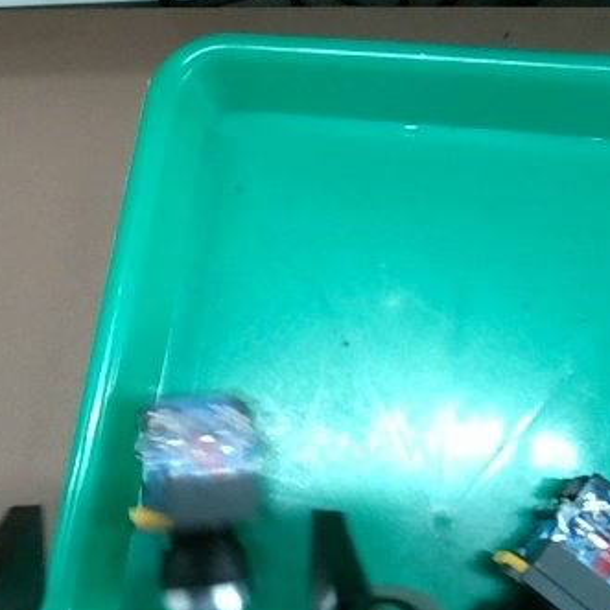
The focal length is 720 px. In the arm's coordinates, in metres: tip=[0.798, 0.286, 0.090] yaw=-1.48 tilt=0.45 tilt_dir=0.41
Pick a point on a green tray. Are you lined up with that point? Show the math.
Green tray: pixel (478, 275)
Where the gripper would land: (214, 539)
Gap right in the picture ≈ 0.093 m
Gap up in the picture ≈ 0.090 m
Picture right, in the arm's axes = (cos(yaw), sin(yaw)) = (cos(-1.48), sin(-1.48)) = (0.091, -0.996)
Picture up, in the arm's axes = (-sin(yaw), cos(yaw)) = (0.996, 0.091)
Move = gap right × picture right + gap up × picture up = 0.093 × (0.091, -0.996) + 0.090 × (0.996, 0.091) = (0.098, -0.084) m
Target = tip + move = (0.798, 0.286) + (0.098, -0.084) = (0.896, 0.202) m
Length of the move = √(0.098² + (-0.084)²) = 0.129 m
Lined up (within 0.02 m)? 0.129 ≥ 0.02, so no
